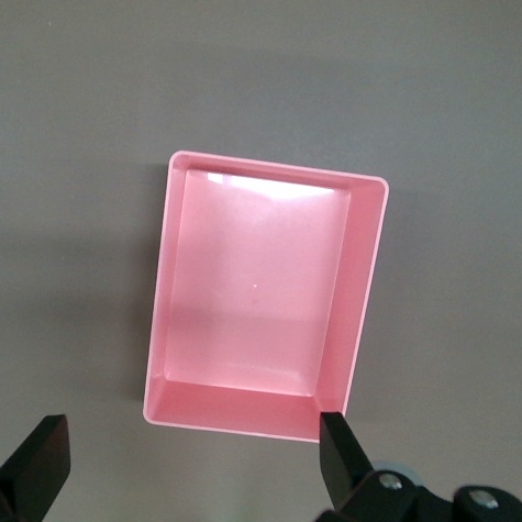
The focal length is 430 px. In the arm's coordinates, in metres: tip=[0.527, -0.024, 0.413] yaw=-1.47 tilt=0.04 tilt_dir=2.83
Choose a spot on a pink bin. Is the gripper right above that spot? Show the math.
Pink bin: at (358, 297)
Spot straight below the gripper: (216, 261)
Error right in the picture: about 0.168 m
Error up in the picture: about -0.034 m
Picture right, in the arm's axes = (cos(yaw), sin(yaw)) = (cos(-1.47), sin(-1.47)) = (0.101, -0.995)
Picture up, in the arm's axes = (-sin(yaw), cos(yaw)) = (0.995, 0.101)
Move = error right * picture right + error up * picture up = 0.168 * (0.101, -0.995) + (-0.034) * (0.995, 0.101) = (-0.017, -0.171) m
Target = tip + move = (0.527, -0.024) + (-0.017, -0.171) = (0.510, -0.195) m
Distance to move = sqrt((-0.017)^2 + (-0.171)^2) = 0.172 m
Lined up (within 0.02 m)? 0.172 >= 0.02, so no
